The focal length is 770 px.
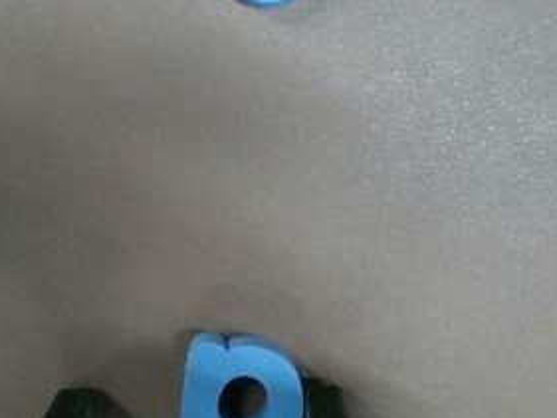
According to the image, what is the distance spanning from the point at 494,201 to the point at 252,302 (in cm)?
5.2

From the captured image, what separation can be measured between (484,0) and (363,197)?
0.149 feet

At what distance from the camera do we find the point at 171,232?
0.500ft

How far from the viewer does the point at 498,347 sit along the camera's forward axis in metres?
0.16

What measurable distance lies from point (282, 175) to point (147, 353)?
4.5 centimetres

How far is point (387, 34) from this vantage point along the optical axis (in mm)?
149

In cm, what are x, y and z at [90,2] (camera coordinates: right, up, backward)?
(-3.7, 4.0, -14.5)

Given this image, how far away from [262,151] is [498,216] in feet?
0.16

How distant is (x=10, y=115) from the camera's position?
0.15 metres

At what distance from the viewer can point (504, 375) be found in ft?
0.53

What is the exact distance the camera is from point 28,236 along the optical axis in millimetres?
151

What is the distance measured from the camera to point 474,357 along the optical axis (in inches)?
6.28

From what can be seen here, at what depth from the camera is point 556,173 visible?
15.5cm

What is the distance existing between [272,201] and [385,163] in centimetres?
2.4

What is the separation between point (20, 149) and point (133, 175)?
0.074 feet

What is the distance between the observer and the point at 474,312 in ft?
0.52

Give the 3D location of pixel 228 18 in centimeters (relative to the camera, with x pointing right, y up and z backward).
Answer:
(-1.0, 3.7, -14.7)

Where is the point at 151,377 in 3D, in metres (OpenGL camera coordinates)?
(-0.026, -0.034, -0.157)
